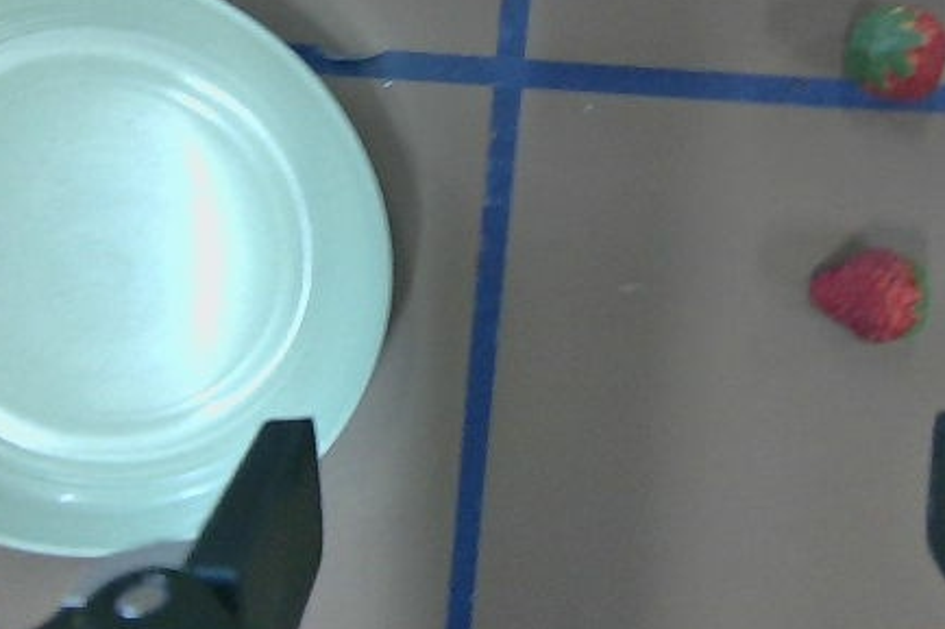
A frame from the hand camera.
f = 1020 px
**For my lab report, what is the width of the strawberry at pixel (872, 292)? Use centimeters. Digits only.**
3.9

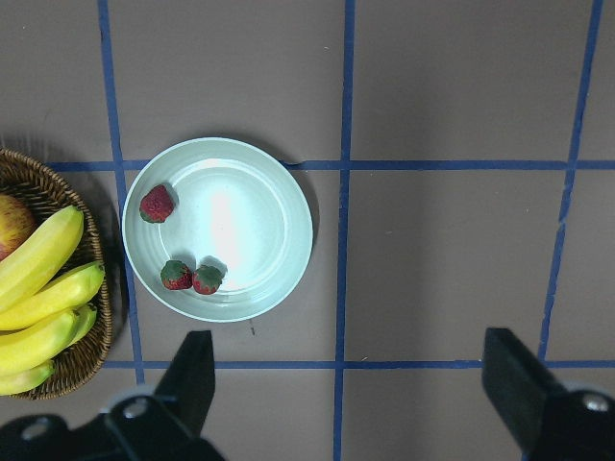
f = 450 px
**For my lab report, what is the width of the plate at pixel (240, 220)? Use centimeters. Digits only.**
19.4

